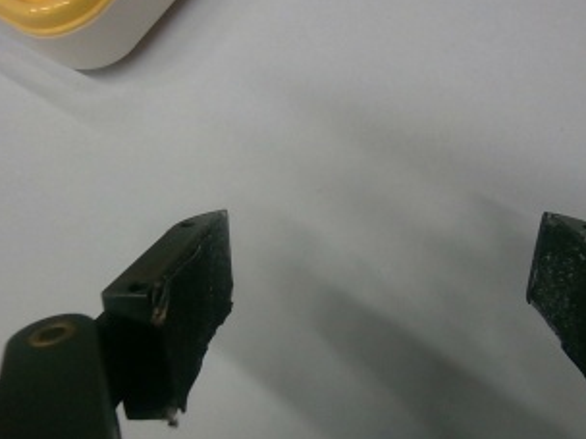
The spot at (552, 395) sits 4.3 inches from the camera.
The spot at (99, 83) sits 7.4 inches from the camera.
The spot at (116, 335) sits 2.6 inches from the camera.
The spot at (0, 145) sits 7.4 inches from the camera.
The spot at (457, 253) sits 5.1 inches from the camera.
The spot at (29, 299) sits 6.3 inches from the camera.
